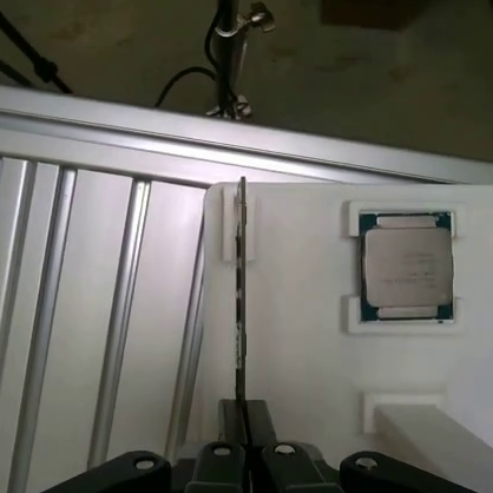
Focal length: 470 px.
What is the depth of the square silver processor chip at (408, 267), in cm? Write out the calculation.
Physical size ≈ 4.5 cm
Edges: (408, 225), (408, 317)
Size in pixels = 317 - 225 = 92 px
Distance = focal length · physical size / size in pixels = 470 · 4.5 / 92 = 23.0 cm
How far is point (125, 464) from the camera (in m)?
0.098
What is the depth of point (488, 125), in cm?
109.5
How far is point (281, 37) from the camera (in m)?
1.100
